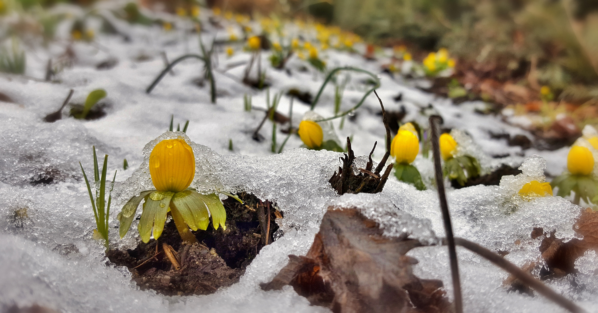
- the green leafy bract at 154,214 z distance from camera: 6.0 inches
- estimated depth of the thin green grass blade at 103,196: 6.0 inches
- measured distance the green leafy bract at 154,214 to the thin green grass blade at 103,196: 0.9 inches
